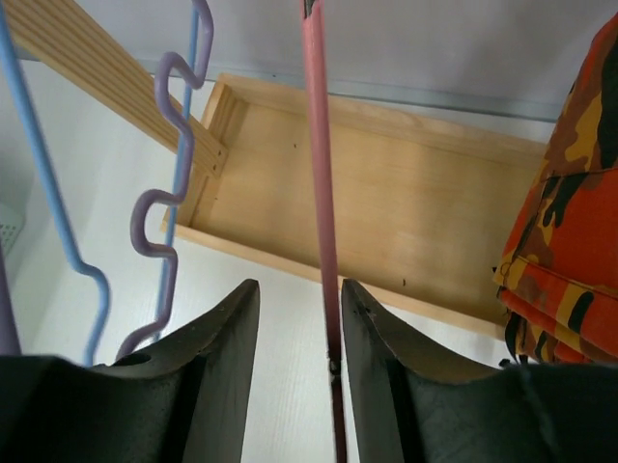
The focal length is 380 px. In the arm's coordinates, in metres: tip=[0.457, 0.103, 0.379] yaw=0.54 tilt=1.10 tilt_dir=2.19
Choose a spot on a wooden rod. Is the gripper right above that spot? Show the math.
Wooden rod: pixel (54, 29)
Going straight down, the gripper lands at: (340, 310)
Gap right in the picture ≈ -0.179 m
Gap up in the picture ≈ 0.180 m
Picture right, in the arm's axes = (cos(yaw), sin(yaw)) = (cos(0.54), sin(0.54)) = (0.858, 0.514)
Picture up, in the arm's axes = (-sin(yaw), cos(yaw)) = (-0.514, 0.858)
Move = gap right × picture right + gap up × picture up = -0.179 × (0.858, 0.514) + 0.180 × (-0.514, 0.858) = (-0.246, 0.062) m
Goal = tip + move = (0.457, 0.103) + (-0.246, 0.062) = (0.211, 0.165) m
Length of the move = √((-0.246)² + 0.062²) = 0.254 m
Lined up (within 0.02 m)? 0.254 ≥ 0.02, so no
